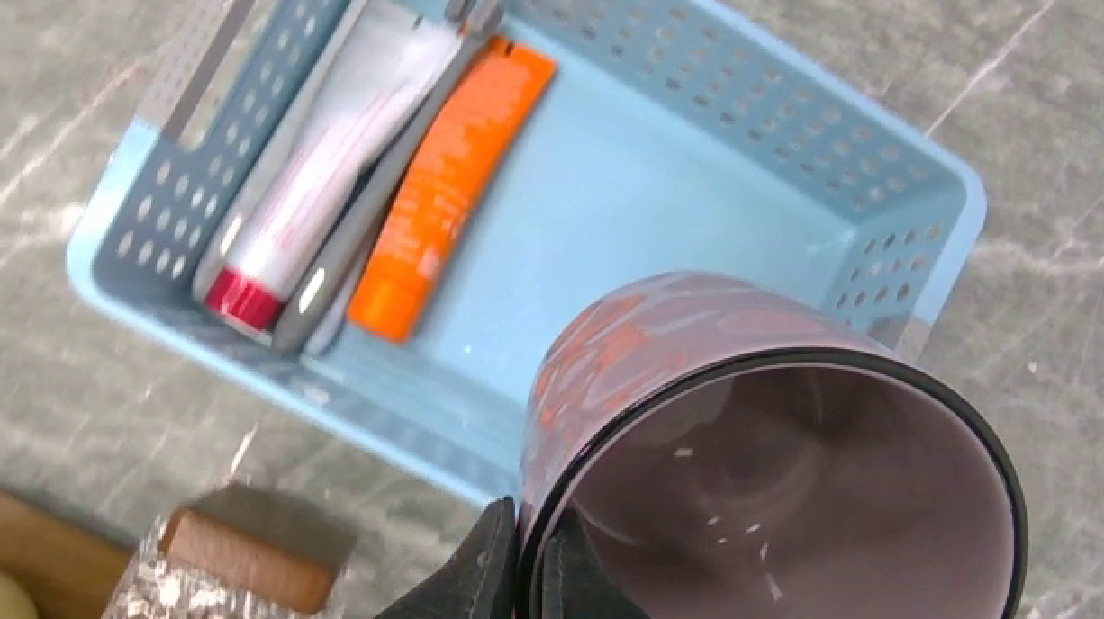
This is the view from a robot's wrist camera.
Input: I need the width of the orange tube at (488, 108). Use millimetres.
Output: Around 32mm.
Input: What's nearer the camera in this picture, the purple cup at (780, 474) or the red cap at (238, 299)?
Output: The purple cup.
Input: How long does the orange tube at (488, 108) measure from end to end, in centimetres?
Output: Around 15.0cm.
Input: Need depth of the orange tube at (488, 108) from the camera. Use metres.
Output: Around 0.349m.
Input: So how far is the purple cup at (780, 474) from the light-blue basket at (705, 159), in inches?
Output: Around 9.2in.
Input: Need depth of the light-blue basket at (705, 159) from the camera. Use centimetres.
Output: Around 38.0cm.
